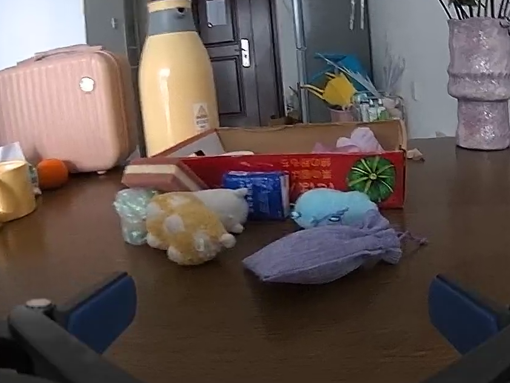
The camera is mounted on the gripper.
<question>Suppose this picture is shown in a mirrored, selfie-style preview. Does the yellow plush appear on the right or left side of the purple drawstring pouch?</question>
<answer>Right.</answer>
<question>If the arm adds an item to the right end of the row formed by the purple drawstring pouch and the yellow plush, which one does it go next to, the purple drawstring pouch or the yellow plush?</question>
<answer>The purple drawstring pouch.</answer>
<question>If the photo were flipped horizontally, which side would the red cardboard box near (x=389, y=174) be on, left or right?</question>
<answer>Left.</answer>
